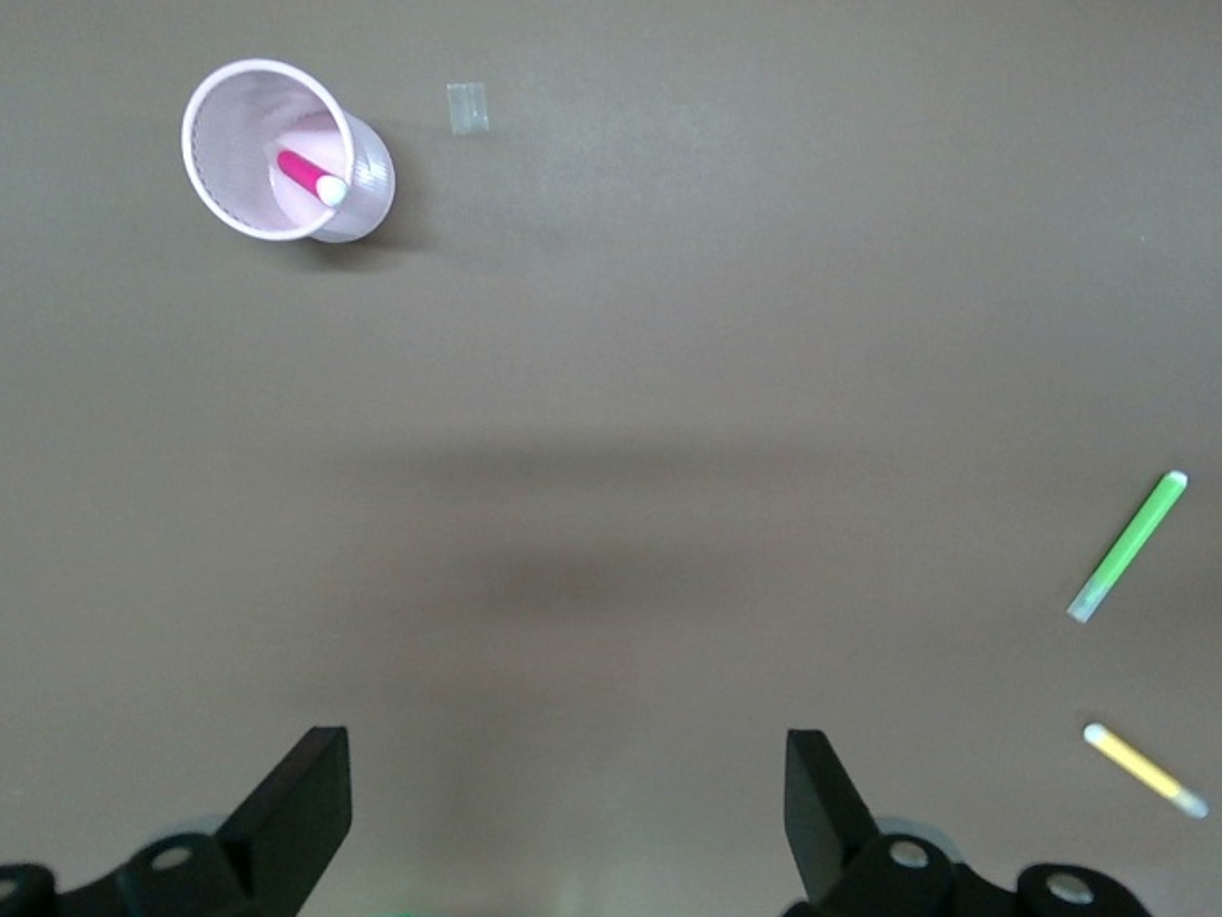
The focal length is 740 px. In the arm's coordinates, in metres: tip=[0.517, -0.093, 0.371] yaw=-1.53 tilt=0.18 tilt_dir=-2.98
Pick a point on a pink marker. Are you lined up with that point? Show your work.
Pink marker: at (291, 163)
Going straight down, the gripper lands at: (589, 414)
Error right in the image ≈ -0.171 m
Error up in the image ≈ 0.165 m
Image right, in the arm's axes = (cos(yaw), sin(yaw)) = (cos(-1.53), sin(-1.53)) = (0.041, -0.999)
Image up, in the arm's axes = (-sin(yaw), cos(yaw)) = (0.999, 0.041)
Move = error right × image right + error up × image up = -0.171 × (0.041, -0.999) + 0.165 × (0.999, 0.041) = (0.158, 0.178) m
New position = tip + move = (0.517, -0.093) + (0.158, 0.178) = (0.675, 0.085) m
Distance to move = √(0.158² + 0.178²) = 0.238 m
Lined up (within 0.02 m)? 0.238 ≥ 0.02, so no
